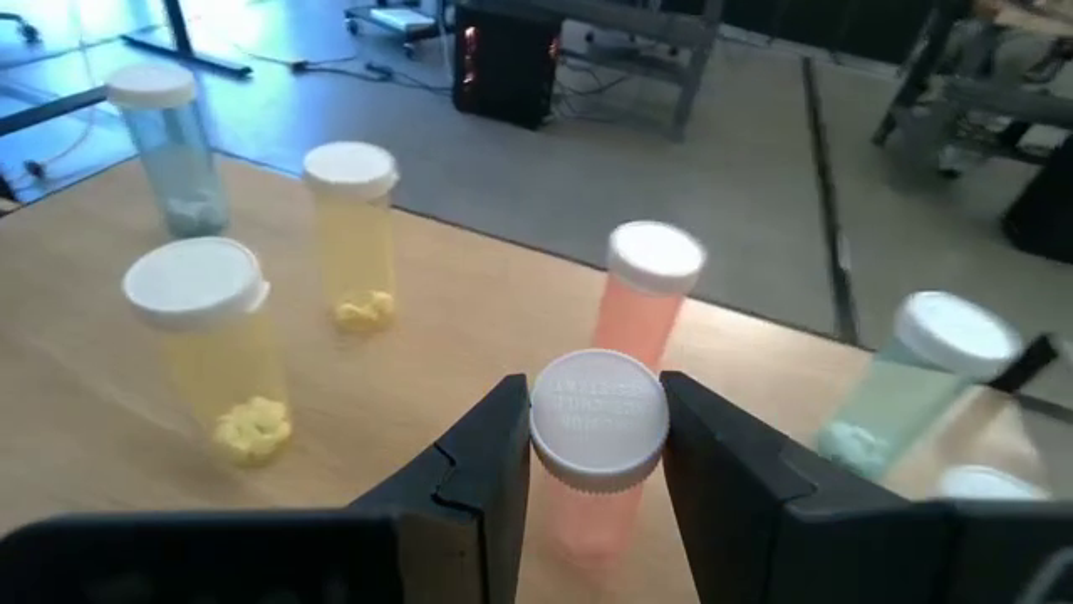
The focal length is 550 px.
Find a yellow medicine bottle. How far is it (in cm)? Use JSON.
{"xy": [347, 175], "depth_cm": 15.8}
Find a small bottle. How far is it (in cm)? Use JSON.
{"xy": [195, 287], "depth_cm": 11.5}
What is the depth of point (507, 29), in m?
2.428
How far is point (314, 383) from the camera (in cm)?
18.1
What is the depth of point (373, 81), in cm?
285.0
